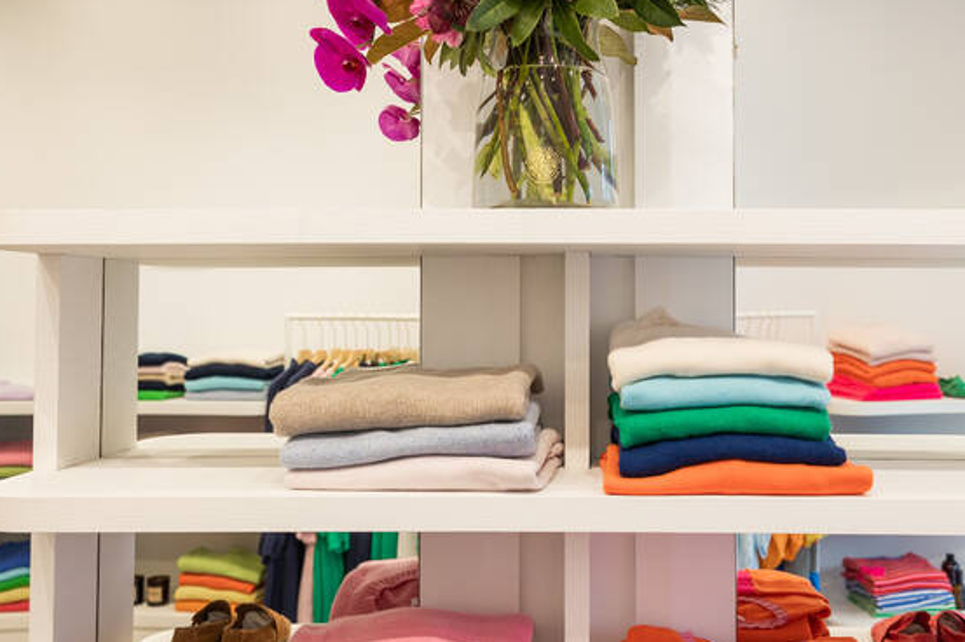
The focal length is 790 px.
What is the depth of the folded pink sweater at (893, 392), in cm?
110.8
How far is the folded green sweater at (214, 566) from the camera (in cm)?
101.9
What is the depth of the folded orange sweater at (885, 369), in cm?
116.0
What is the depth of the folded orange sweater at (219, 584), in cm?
102.8
